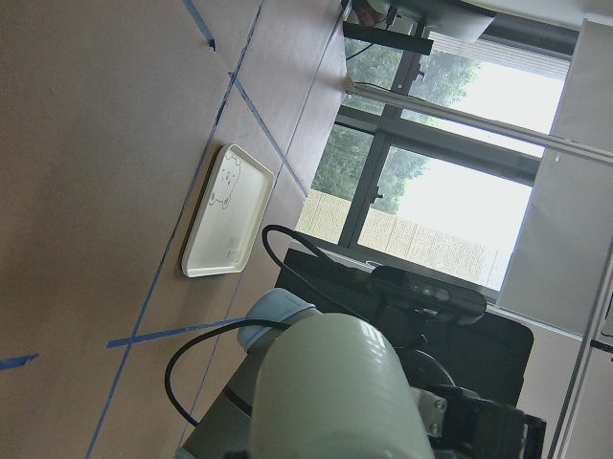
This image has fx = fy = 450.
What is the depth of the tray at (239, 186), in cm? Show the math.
Real span ≈ 22.5 cm
Edge pixels: (209, 274), (250, 156)
Span in pixels = √((250 - 209)² + (274 - 156)²) = 125 px
Depth = focal length × real span / span in pixels = 450 × 22.5 / 125 = 81.0 cm
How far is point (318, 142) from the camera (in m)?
1.322
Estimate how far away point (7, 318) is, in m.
0.378
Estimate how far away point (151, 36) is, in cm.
43.8
